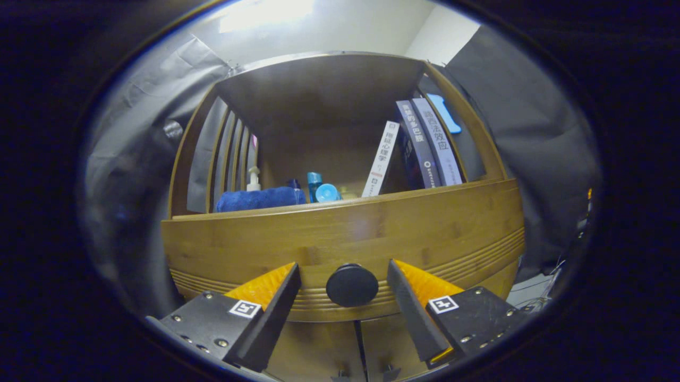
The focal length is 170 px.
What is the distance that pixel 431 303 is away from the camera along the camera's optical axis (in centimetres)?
6.7

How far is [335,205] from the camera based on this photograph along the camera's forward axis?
0.162 meters

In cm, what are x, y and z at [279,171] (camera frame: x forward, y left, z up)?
(56.9, 22.5, 10.8)

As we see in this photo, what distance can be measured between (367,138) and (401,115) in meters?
0.269

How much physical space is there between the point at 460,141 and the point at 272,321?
0.953 m

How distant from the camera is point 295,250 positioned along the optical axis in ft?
0.497

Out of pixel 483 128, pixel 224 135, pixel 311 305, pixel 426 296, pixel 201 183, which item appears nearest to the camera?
pixel 426 296

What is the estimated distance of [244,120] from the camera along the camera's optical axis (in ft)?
1.461

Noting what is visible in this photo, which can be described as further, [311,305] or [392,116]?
[392,116]

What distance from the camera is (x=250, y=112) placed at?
42.4 centimetres

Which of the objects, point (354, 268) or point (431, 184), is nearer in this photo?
point (354, 268)

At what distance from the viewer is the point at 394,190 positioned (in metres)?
0.545

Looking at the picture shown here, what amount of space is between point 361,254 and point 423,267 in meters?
0.065

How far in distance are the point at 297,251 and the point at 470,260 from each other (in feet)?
0.617

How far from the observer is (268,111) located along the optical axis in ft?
1.464

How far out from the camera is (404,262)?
0.149 m

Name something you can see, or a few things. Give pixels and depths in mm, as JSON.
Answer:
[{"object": "white pump bottle", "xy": [254, 180], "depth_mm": 464}, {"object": "round blue cap", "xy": [328, 192], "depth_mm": 238}, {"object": "white book", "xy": [381, 159], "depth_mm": 386}, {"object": "rolled blue towel", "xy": [261, 199], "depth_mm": 285}, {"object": "round dark knob", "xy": [351, 285], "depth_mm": 115}, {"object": "wooden cabinet", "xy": [340, 234], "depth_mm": 156}]

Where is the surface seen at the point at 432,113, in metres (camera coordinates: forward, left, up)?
(0.301, -0.192, 0.213)
